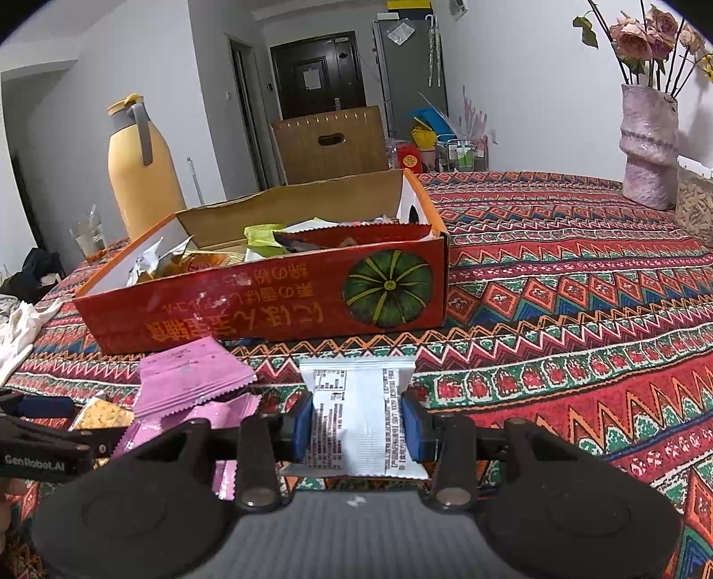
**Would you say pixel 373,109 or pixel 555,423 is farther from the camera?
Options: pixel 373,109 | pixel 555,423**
pixel 373,109

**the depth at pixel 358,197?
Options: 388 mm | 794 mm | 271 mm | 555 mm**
388 mm

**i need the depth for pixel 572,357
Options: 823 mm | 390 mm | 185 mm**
185 mm

